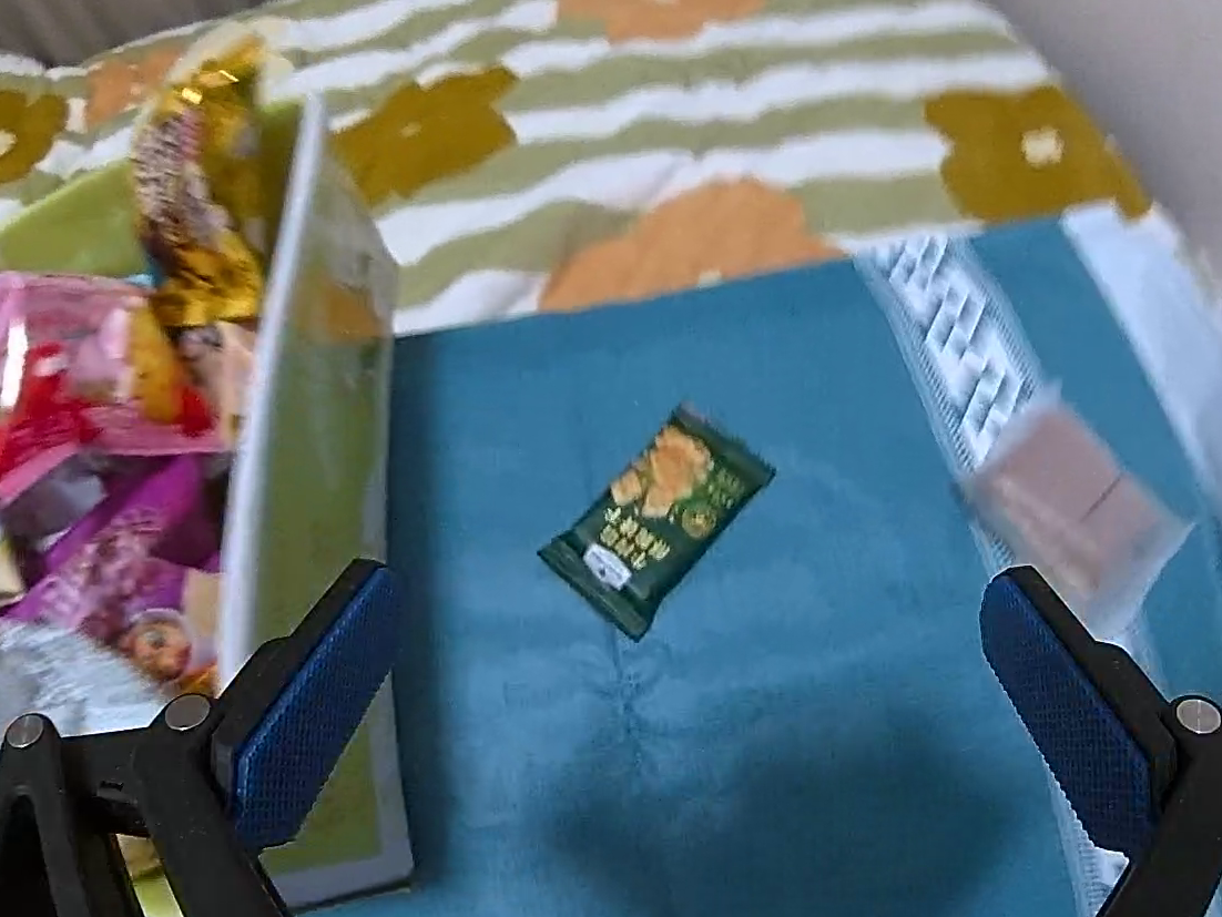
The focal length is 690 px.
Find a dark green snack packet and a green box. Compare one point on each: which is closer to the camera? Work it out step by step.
Dark green snack packet: pixel (659, 515), depth: about 26.6 cm
Green box: pixel (309, 407), depth: about 19.8 cm
Depths: 19.8 < 26.6
Closer to the camera: green box
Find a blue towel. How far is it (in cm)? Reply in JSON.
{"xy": [753, 806], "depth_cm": 21.4}
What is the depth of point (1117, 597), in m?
0.229
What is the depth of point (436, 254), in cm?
57.5
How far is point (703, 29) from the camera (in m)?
0.789
